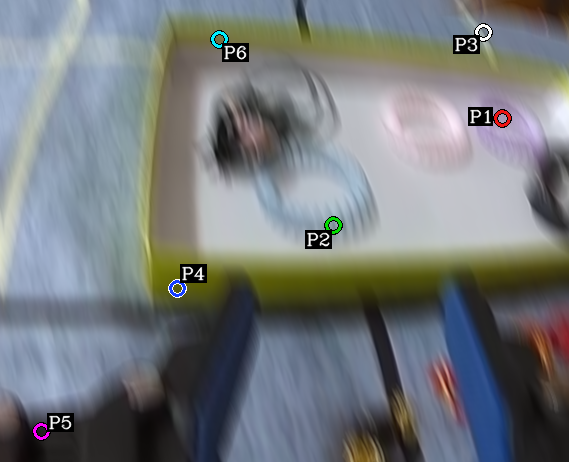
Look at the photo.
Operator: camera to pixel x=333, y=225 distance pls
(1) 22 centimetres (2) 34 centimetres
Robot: 1
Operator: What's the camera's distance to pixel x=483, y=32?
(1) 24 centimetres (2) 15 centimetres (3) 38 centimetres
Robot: 3
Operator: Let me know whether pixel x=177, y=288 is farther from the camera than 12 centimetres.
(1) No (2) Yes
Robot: 2
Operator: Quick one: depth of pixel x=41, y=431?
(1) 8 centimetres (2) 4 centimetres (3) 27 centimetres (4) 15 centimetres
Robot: 1
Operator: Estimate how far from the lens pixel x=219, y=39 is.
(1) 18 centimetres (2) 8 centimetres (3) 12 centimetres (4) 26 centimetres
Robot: 4
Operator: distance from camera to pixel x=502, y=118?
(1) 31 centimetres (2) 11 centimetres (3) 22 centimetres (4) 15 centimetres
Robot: 1
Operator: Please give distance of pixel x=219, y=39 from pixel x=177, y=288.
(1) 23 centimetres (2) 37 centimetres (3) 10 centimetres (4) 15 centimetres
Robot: 4
